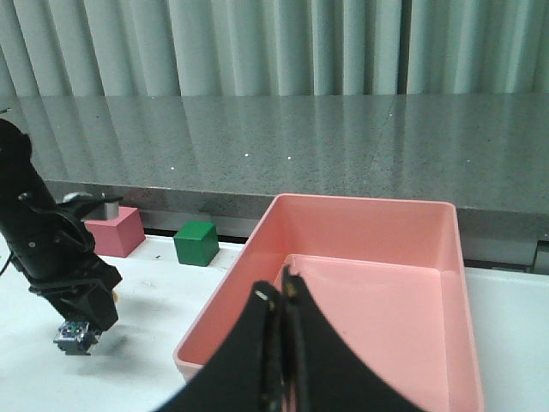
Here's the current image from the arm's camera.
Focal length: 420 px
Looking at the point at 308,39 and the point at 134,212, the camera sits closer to the point at 134,212.
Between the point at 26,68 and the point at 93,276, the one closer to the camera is the point at 93,276.
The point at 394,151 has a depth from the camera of 75 cm.
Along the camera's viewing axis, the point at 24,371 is 49 cm out.
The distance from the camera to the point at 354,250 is 61 cm.
